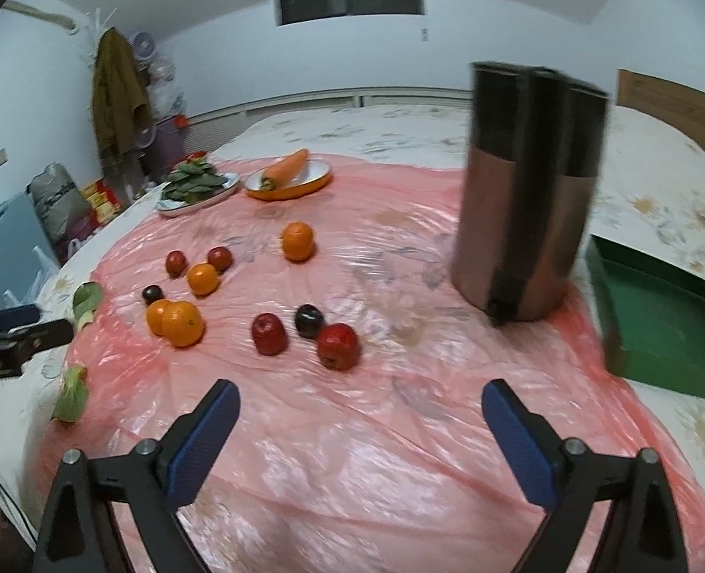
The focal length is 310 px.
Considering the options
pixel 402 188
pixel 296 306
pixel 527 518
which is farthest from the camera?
pixel 402 188

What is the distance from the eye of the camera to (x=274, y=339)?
0.804ft

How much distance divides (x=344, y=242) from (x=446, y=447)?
0.884 feet

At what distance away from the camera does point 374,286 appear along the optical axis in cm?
30.6

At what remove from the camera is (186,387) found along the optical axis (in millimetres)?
216

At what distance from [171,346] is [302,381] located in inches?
5.94

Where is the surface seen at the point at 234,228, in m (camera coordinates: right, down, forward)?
(-0.176, -0.087, 0.429)

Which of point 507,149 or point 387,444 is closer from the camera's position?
point 387,444

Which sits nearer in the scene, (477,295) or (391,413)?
(391,413)

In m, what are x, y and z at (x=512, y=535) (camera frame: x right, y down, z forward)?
(0.088, 0.138, 0.110)

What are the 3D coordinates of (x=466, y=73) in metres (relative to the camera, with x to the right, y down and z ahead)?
(0.703, -1.343, 1.484)

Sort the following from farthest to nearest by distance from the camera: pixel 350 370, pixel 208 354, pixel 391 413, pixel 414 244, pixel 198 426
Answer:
1. pixel 414 244
2. pixel 208 354
3. pixel 350 370
4. pixel 391 413
5. pixel 198 426

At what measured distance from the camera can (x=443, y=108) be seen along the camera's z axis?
1.19 m

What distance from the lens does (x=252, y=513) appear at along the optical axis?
0.441ft

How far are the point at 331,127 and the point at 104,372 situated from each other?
1017mm

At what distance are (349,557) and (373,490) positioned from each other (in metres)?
0.04

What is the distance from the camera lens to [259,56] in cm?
153.8

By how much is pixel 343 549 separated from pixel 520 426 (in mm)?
122

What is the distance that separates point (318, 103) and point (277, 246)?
180.7 cm

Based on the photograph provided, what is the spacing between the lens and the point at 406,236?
381mm

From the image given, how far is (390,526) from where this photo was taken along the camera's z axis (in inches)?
5.02

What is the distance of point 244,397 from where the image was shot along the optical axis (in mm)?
206

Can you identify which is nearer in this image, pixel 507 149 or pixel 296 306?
pixel 507 149
